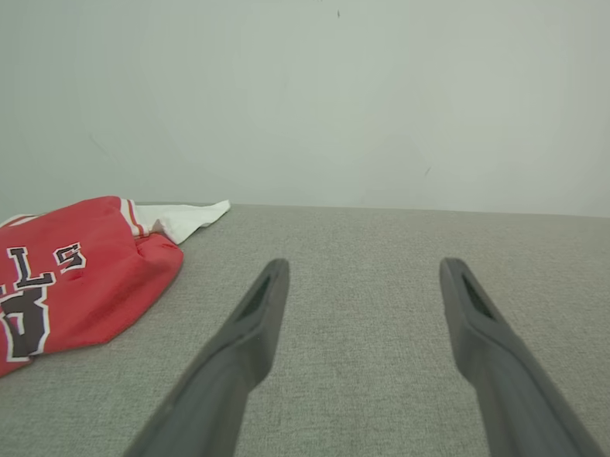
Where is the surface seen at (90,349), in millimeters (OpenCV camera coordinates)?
(-129, 73, 243)

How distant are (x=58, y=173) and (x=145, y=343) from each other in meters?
0.553

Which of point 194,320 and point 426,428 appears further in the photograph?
point 194,320

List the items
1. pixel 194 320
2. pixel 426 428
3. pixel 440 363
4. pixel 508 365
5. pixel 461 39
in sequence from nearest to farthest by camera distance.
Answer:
pixel 508 365 → pixel 426 428 → pixel 440 363 → pixel 194 320 → pixel 461 39

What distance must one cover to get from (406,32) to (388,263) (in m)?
0.415

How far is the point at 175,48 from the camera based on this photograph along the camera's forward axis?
23.13 inches

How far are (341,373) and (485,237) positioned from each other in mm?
249

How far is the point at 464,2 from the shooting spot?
539 mm

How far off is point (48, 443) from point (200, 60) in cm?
53.7

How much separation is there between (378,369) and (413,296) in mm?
76

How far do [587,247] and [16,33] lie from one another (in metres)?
0.810

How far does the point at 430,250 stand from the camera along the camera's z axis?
34.9 cm

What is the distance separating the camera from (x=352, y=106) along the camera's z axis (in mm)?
610

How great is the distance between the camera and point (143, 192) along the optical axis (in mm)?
686

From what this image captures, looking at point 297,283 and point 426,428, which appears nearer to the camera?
point 426,428

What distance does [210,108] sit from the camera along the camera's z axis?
0.621 m

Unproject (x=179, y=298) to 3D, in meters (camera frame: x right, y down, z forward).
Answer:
(-0.088, 0.050, 0.284)

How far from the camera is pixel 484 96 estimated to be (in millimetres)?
593

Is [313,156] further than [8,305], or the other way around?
[313,156]

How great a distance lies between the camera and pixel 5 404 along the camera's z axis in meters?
0.213

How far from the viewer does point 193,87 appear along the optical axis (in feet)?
1.999

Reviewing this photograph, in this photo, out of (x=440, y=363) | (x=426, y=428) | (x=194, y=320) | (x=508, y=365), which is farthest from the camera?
(x=194, y=320)

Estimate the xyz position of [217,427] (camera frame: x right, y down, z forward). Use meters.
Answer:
(-0.015, 0.034, 0.066)
